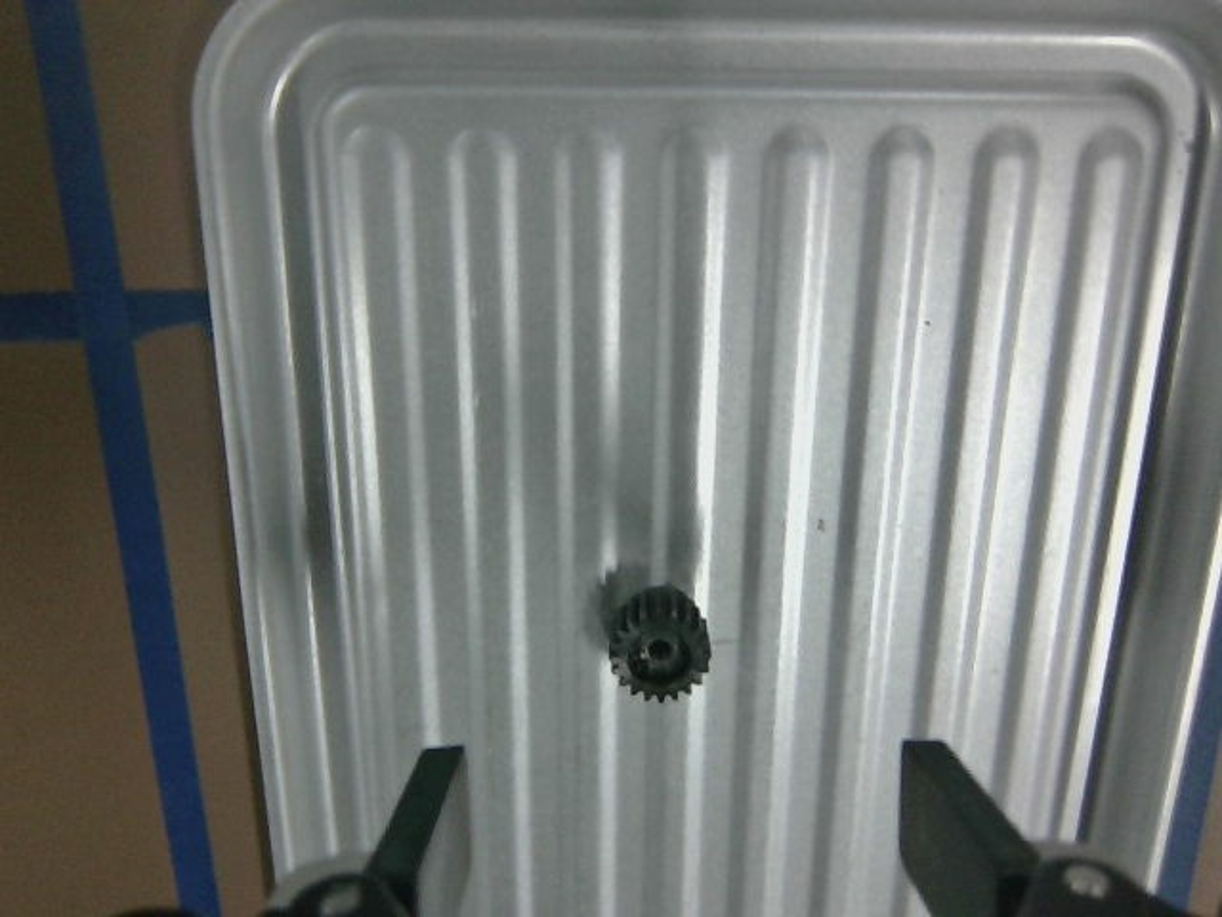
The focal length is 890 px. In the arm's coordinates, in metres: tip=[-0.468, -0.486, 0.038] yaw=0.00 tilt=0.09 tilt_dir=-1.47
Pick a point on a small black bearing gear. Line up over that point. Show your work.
Small black bearing gear: at (659, 631)
Spot straight below the gripper: (669, 705)
Error right in the image ≈ -0.002 m
Error up in the image ≈ 0.016 m
Image right, in the arm's axes = (cos(yaw), sin(yaw)) = (cos(0.00), sin(0.00)) = (1.000, 0.000)
Image up, in the arm's axes = (-sin(yaw), cos(yaw)) = (0.000, 1.000)
Move = error right · image right + error up · image up = -0.002 · (1.000, 0.000) + 0.016 · (0.000, 1.000) = (-0.002, 0.016) m
New position = tip + move = (-0.468, -0.486) + (-0.002, 0.016) = (-0.470, -0.470) m
Length of the move = √((-0.002)² + 0.016²) = 0.016 m
Lined up to begin with (within 0.02 m)? 0.016 < 0.02, so yes
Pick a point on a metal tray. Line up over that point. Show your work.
Metal tray: at (808, 316)
Spot straight below the gripper: (669, 705)
Error right in the image ≈ 0.029 m
Error up in the image ≈ 0.080 m
Image right, in the arm's axes = (cos(yaw), sin(yaw)) = (cos(0.00), sin(0.00)) = (1.000, 0.000)
Image up, in the arm's axes = (-sin(yaw), cos(yaw)) = (0.000, 1.000)
Move = error right · image right + error up · image up = 0.029 · (1.000, 0.000) + 0.080 · (0.000, 1.000) = (0.029, 0.080) m
New position = tip + move = (-0.468, -0.486) + (0.029, 0.080) = (-0.439, -0.406) m
Length of the move = √(0.029² + 0.080²) = 0.085 m
Lined up to begin with (within 0.02 m)? 0.085 ≥ 0.02, so no
